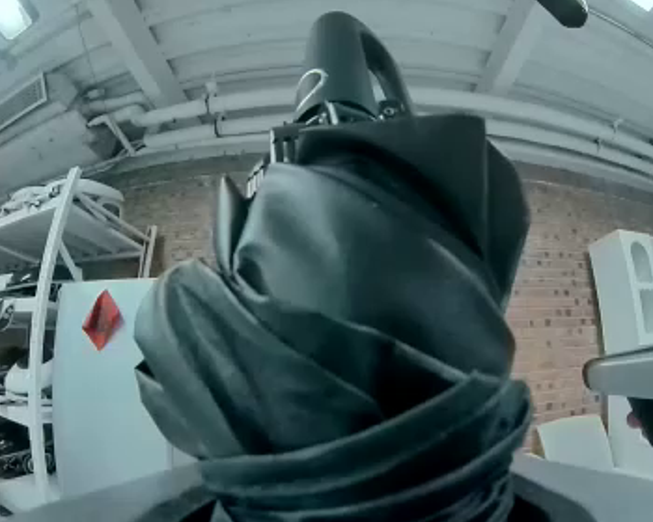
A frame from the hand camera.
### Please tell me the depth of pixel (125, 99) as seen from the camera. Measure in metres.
1.477 m

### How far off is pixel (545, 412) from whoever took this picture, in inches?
44.6 in

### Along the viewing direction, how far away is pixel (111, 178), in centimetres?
187.3 cm

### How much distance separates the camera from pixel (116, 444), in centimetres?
68.7 cm

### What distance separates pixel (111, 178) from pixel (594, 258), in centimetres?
332.3 cm

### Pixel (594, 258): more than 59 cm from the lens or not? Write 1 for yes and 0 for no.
1

